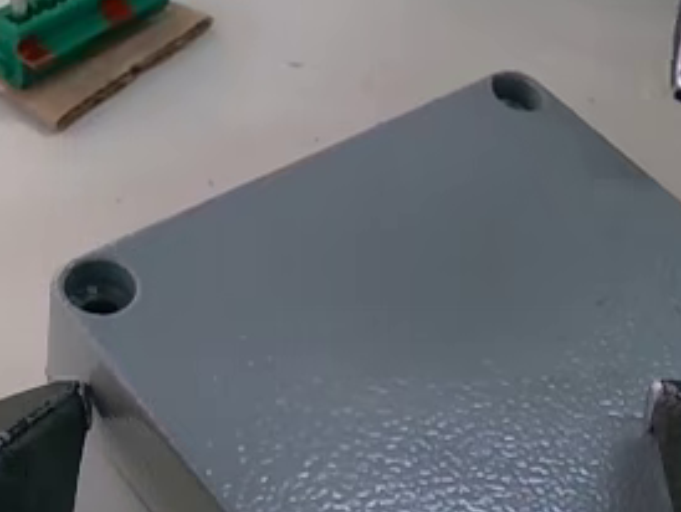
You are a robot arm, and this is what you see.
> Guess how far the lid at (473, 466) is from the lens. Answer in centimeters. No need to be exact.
10
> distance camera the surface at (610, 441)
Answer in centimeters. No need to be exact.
11
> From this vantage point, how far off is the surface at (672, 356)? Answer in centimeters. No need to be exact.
12
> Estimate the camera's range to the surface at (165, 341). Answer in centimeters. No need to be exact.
10
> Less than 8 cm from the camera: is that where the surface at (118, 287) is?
no
